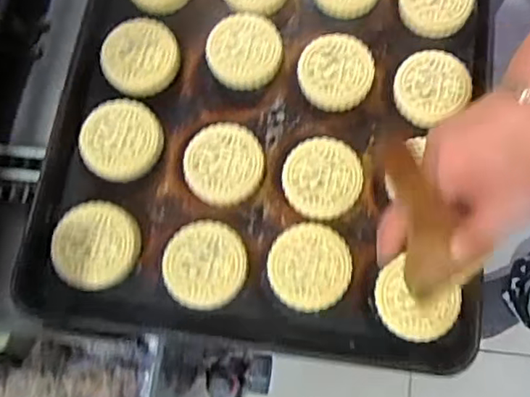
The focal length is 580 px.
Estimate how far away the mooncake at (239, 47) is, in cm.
56.2
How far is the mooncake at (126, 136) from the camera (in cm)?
53.6
